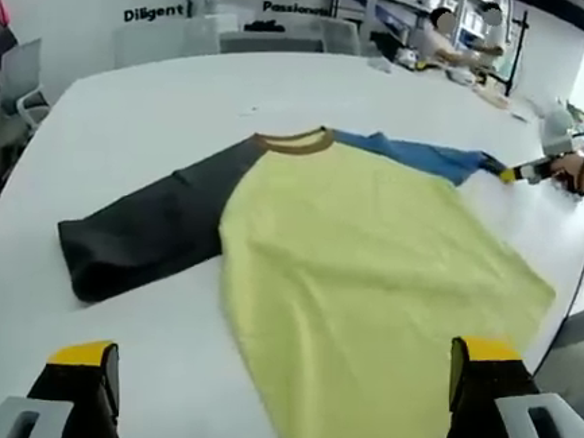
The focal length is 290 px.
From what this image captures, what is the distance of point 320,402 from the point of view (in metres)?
0.171

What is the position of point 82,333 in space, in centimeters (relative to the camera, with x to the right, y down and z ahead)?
(-17.2, 9.6, 17.6)

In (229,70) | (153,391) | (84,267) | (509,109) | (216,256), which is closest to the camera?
(153,391)

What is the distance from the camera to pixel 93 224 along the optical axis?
258mm

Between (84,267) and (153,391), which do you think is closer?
(153,391)

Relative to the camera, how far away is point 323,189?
345mm

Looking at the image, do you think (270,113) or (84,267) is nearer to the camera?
(84,267)

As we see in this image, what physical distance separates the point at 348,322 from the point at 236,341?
0.091 m

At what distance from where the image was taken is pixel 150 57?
905 mm

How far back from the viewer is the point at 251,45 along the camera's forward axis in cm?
181.1

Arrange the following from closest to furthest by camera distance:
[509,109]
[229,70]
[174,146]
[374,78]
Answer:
[174,146] < [229,70] < [374,78] < [509,109]

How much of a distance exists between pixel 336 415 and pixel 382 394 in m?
0.039

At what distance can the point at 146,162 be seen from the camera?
356 millimetres

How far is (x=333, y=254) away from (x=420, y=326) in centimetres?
10.8

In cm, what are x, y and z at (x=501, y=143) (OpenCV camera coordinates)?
(58.4, -20.7, 62.0)

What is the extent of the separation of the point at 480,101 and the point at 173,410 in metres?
1.403

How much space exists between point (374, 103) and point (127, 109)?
1.848ft

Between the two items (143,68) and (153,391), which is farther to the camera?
(143,68)

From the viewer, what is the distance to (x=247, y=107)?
52.5 cm

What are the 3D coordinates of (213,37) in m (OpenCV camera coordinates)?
(-0.320, -0.763, 0.991)

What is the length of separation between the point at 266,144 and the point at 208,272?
0.759 feet

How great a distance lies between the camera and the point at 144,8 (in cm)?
168.6

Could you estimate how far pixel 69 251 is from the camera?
0.705 feet
